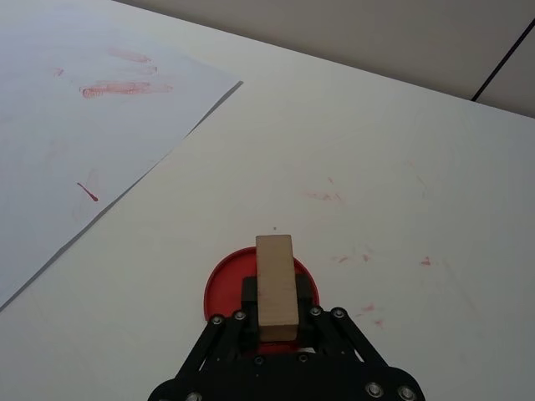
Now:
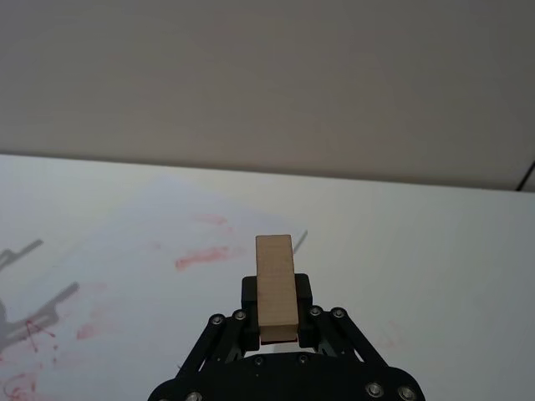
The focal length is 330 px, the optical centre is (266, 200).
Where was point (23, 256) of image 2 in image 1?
out of view
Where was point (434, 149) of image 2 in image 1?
[408, 32]
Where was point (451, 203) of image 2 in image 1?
[411, 96]
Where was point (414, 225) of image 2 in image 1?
[371, 107]
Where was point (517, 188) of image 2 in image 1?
[472, 98]
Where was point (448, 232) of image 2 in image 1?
[403, 119]
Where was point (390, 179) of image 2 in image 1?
[357, 65]
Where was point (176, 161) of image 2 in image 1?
out of view
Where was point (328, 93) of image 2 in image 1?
out of view
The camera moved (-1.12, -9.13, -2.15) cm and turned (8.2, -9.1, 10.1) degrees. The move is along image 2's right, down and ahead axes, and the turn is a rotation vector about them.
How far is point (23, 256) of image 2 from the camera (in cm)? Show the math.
In image 1: out of view, so can't triangulate
Depth ≈ 34.8 cm
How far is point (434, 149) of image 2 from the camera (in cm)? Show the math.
In image 1: (408, 32)
Lens distortion: small
With the camera's turn undone = (408, 32) rotated by (-8.2, 9.1, -10.1) degrees = (434, 51)
Shift in y = 51 - 149 = -98 px
Pixels from centre = 51 - 200 = -149 px
Depth = (focal length · move down - pixels from centre · move ahead) / shift = (330 · (-9.13) - (-149) · (-2.15)) / (-98) = (-3012.9 - 320.35) / (-98) = -3333.25 / (-98) = 34.0 cm
